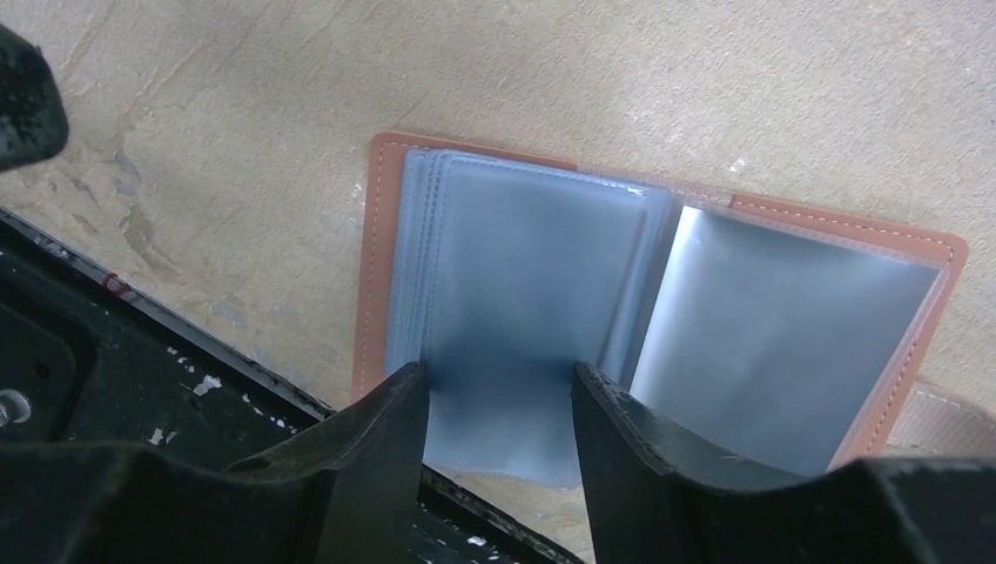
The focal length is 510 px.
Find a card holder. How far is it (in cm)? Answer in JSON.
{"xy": [903, 243], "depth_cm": 14.1}
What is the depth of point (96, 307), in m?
0.17
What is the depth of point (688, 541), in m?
0.06
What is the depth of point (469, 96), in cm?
14.3
